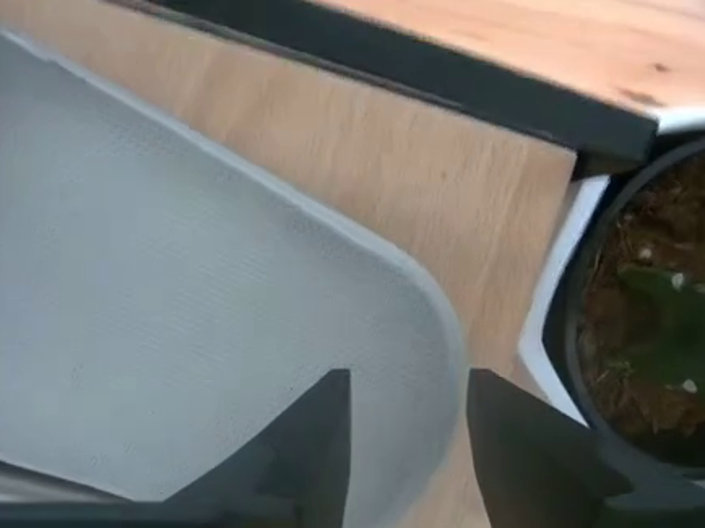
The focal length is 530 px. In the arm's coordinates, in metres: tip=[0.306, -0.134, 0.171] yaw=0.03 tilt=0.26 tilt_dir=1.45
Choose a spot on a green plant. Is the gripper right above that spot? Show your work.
Green plant: at (696, 293)
Spot straight below the gripper: (401, 351)
Offset right in the picture ~ 0.081 m
Offset up in the picture ~ 0.016 m
Picture right, in the arm's axes = (cos(yaw), sin(yaw)) = (cos(0.03), sin(0.03)) = (1.000, 0.030)
Picture up, in the arm's axes = (-sin(yaw), cos(yaw)) = (-0.030, 1.000)
Move = offset right * picture right + offset up * picture up = 0.081 * (1.000, 0.030) + 0.016 * (-0.030, 1.000) = (0.081, 0.018) m
New position = tip + move = (0.306, -0.134) + (0.081, 0.018) = (0.387, -0.116) m
Distance to move = sqrt(0.081**2 + 0.018**2) = 0.083 m
Lined up (within 0.02 m)? 0.083 >= 0.02, so no
